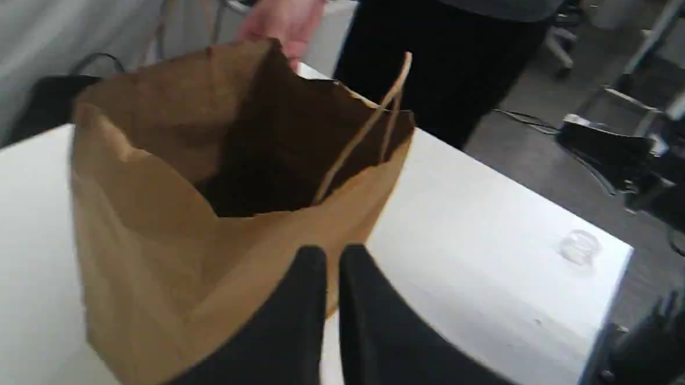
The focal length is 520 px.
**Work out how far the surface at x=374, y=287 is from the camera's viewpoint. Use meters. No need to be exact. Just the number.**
0.1

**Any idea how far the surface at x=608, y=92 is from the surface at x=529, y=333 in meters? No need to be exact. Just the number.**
2.7

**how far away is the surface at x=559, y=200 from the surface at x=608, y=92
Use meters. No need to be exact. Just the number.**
1.2

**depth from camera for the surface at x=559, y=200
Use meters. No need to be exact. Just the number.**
2.1

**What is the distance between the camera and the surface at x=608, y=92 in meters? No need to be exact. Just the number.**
2.9

